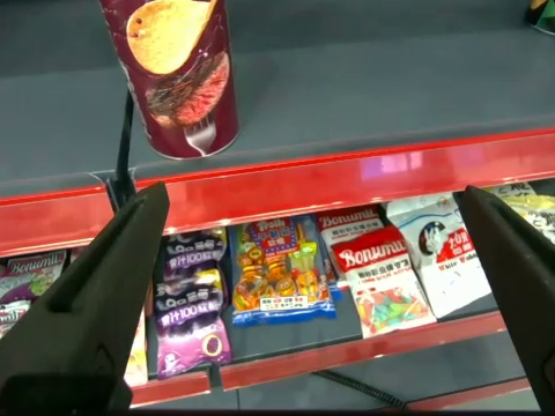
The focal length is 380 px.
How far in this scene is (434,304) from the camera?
0.61 metres

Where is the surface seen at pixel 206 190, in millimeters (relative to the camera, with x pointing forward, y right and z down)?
(253, -47, -12)

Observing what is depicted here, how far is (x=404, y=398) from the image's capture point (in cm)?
90.2

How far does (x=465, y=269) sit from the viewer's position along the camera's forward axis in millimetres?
632

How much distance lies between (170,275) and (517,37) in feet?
1.89

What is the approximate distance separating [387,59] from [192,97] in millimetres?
200

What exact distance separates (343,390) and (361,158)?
0.84 m

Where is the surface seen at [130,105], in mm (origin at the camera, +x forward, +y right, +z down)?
(299, -115, -80)

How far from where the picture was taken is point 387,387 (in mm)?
913

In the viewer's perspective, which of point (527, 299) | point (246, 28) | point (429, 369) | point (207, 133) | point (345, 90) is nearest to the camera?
point (527, 299)

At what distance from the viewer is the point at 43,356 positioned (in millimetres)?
68

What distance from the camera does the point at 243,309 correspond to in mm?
591

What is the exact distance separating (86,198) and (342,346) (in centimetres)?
46.0

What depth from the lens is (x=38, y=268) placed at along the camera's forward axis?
661mm

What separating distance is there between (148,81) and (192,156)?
2.20 inches

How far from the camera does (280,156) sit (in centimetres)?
25.8

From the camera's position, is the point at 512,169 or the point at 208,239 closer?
the point at 512,169

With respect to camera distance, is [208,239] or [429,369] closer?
[208,239]

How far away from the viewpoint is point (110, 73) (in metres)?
0.33

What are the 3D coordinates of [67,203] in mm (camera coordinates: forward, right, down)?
(252, -137, -3)

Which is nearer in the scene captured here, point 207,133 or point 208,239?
point 207,133

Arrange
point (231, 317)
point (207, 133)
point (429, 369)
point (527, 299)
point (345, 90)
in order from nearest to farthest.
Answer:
1. point (527, 299)
2. point (207, 133)
3. point (345, 90)
4. point (231, 317)
5. point (429, 369)

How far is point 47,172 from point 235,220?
0.417 ft
